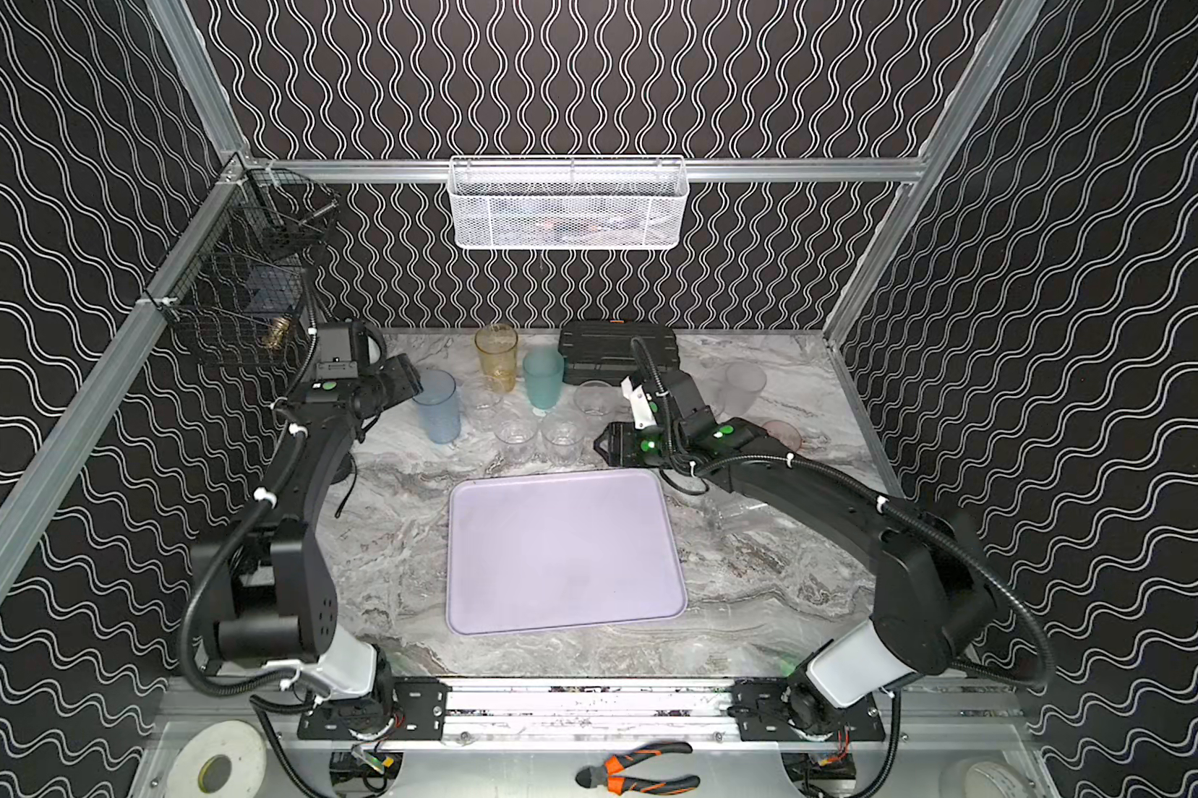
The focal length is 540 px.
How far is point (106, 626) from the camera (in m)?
0.665
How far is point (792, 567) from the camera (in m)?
0.894
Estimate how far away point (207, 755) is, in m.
0.716
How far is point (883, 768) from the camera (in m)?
0.698
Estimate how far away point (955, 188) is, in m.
0.893
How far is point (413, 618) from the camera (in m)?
0.842
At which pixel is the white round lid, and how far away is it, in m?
(977, 777), 0.714 m
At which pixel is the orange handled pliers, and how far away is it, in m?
(609, 774), 0.701 m
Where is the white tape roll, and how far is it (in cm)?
(236, 740), 73.1 cm
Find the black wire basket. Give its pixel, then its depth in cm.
(237, 284), 95.2 cm
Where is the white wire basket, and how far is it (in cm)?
(550, 203), 61.5 cm
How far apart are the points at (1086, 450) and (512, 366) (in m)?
0.840
